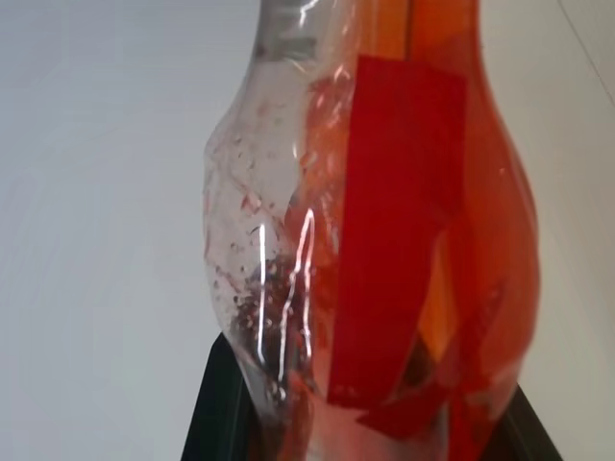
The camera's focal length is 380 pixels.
In this image, the depth of the spot at pixel (239,388) is roughly 64 mm.
From the look of it, the spot at pixel (73,417) is 281 mm from the camera.
Measured from the camera, the spot at pixel (60,286) is 292 mm away.
The depth of the spot at pixel (38,327) is 288 mm.
